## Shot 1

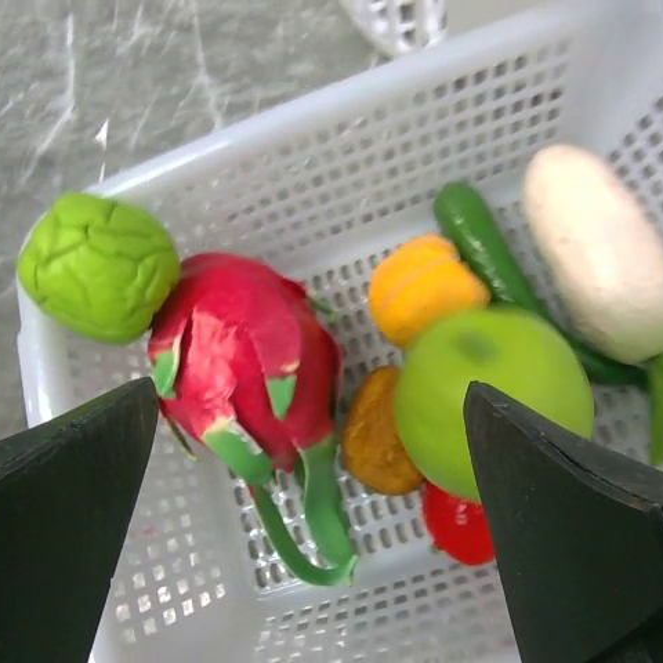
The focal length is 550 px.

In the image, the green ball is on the left.
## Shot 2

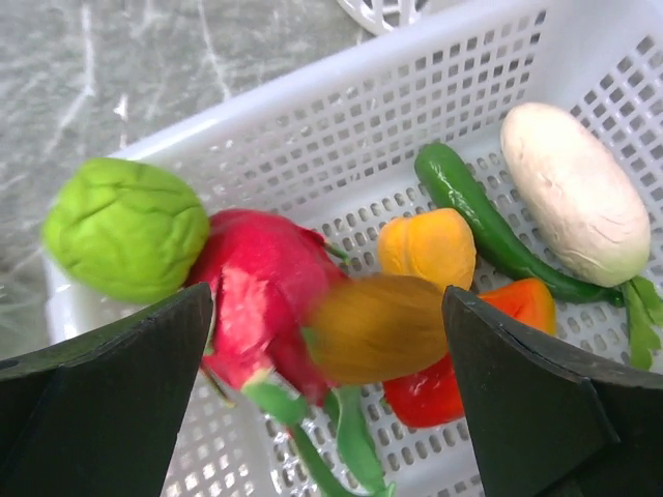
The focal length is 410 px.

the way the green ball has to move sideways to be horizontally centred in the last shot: right.
